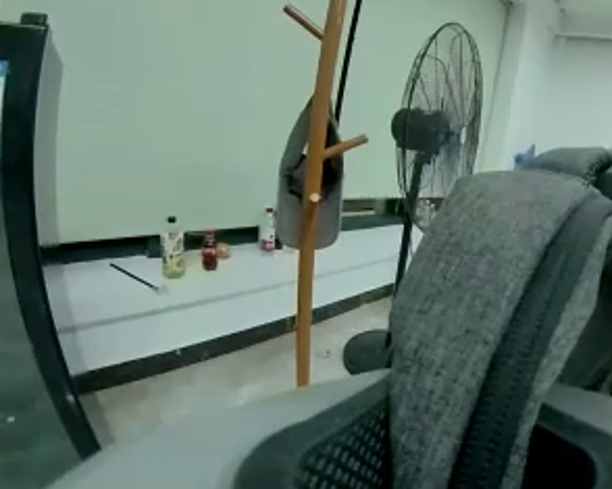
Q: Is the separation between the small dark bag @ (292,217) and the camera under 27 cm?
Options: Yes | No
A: No
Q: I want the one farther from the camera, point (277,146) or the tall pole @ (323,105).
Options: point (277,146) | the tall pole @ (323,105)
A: point (277,146)
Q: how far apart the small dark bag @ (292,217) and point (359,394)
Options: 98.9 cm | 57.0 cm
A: 57.0 cm
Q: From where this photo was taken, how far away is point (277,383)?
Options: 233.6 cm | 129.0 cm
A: 129.0 cm
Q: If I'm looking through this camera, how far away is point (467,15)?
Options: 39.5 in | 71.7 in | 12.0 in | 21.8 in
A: 71.7 in
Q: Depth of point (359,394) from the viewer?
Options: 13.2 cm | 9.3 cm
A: 9.3 cm
